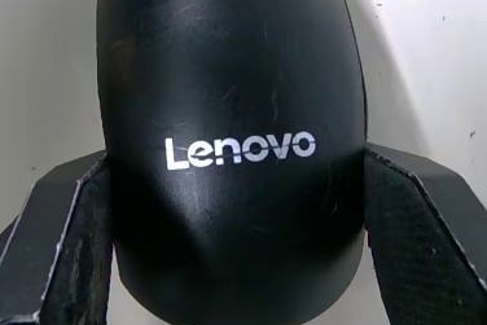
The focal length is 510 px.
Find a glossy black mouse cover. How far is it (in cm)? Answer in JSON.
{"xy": [232, 83], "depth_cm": 8.9}
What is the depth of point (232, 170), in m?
0.085
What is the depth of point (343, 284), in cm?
9.5
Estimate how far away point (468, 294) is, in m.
0.060
